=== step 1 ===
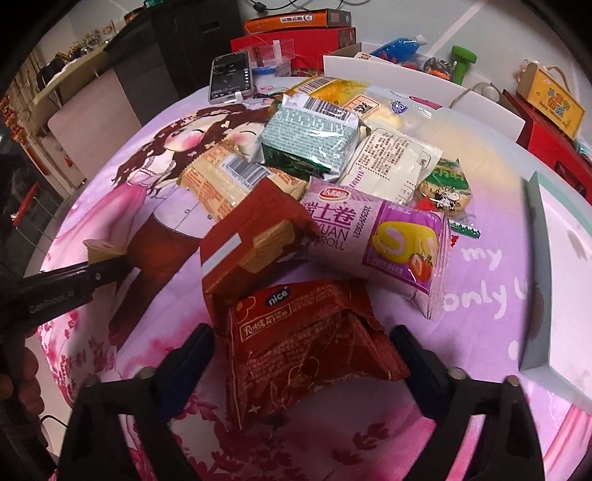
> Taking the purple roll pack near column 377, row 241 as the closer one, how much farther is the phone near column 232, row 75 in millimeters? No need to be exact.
Approximately 182 millimetres
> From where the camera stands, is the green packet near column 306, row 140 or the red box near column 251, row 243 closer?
The red box
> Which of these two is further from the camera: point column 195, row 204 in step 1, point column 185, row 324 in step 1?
Point column 195, row 204 in step 1
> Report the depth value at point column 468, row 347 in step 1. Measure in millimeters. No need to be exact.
Approximately 105 millimetres
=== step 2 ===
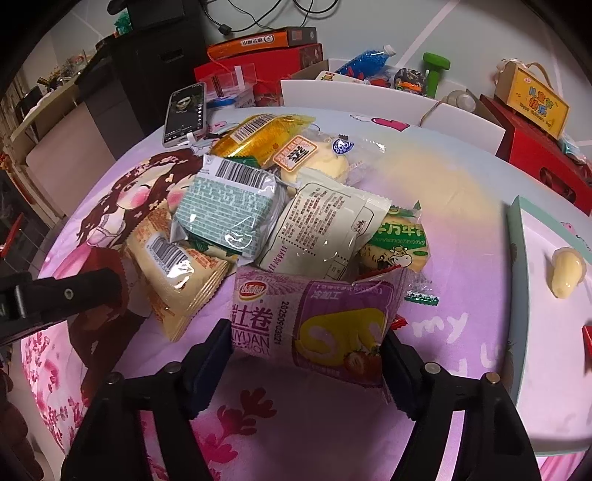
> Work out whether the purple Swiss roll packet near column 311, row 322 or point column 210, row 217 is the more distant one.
Point column 210, row 217
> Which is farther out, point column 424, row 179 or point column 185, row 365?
Point column 424, row 179
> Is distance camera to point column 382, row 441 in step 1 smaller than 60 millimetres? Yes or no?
No
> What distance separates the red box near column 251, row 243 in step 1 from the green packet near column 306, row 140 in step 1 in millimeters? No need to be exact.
Approximately 82 millimetres
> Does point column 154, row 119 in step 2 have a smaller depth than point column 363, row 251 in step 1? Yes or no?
No
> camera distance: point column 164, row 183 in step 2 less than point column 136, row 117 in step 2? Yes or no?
Yes
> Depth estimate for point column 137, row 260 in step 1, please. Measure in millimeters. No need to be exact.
Approximately 160 millimetres
